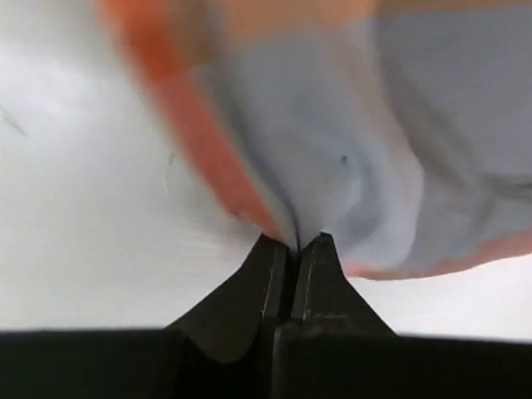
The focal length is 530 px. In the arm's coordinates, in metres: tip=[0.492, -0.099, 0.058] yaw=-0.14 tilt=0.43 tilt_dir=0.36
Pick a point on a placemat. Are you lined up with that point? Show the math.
Placemat: pixel (450, 85)
Spot straight below the gripper: (260, 173)
Offset right in the picture ~ 0.073 m
Offset up in the picture ~ 0.016 m
Picture right, in the arm's axes = (cos(yaw), sin(yaw)) = (cos(-0.14), sin(-0.14)) = (0.990, -0.140)
Picture up, in the arm's axes = (-sin(yaw), cos(yaw)) = (0.140, 0.990)
Move = offset right * picture right + offset up * picture up = 0.073 * (0.990, -0.140) + 0.016 * (0.140, 0.990) = (0.075, 0.006) m
New position = tip + move = (0.492, -0.099) + (0.075, 0.006) = (0.567, -0.093) m
Distance to move = sqrt(0.075**2 + 0.006**2) = 0.075 m
Lined up (within 0.02 m)? 0.075 >= 0.02, so no
